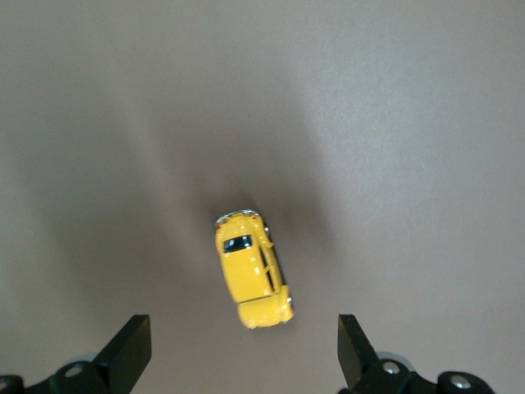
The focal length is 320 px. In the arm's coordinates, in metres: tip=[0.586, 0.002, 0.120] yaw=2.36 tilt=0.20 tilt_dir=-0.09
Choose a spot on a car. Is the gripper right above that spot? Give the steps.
Car: at (250, 279)
Going straight down, the gripper lands at: (275, 238)
Offset right in the image: about -0.016 m
Offset up in the image: about -0.023 m
Image right, in the arm's axes = (cos(yaw), sin(yaw)) = (cos(2.36), sin(2.36)) = (-0.710, 0.704)
Image up, in the arm's axes = (-sin(yaw), cos(yaw)) = (-0.704, -0.710)
Move = offset right * image right + offset up * image up = -0.016 * (-0.710, 0.704) + (-0.023) * (-0.704, -0.710) = (0.028, 0.005) m
New position = tip + move = (0.586, 0.002) + (0.028, 0.005) = (0.614, 0.007) m
Distance to move = sqrt(0.028^2 + 0.005^2) = 0.028 m
Lined up (within 0.02 m)? 0.028 >= 0.02, so no
